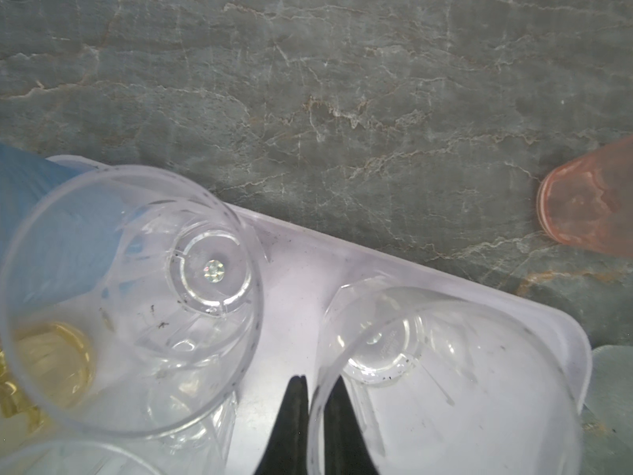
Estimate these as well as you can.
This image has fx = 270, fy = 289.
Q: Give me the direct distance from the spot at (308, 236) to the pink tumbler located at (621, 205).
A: 16.3 cm
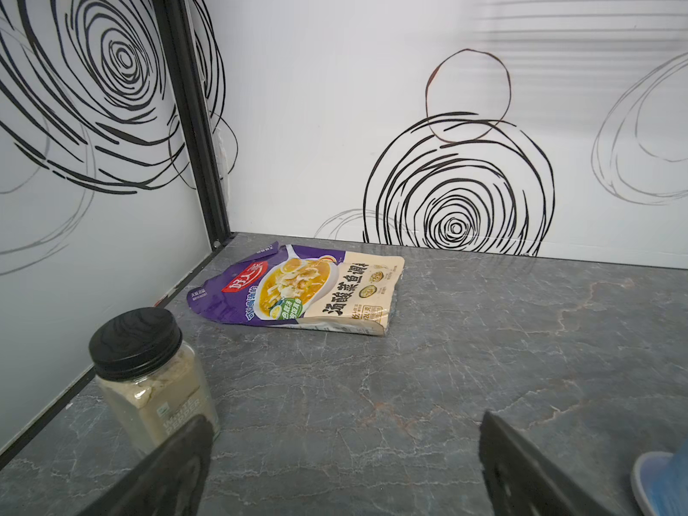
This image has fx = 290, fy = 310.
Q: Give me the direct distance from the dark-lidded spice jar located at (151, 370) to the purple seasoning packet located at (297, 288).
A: 19.4 cm
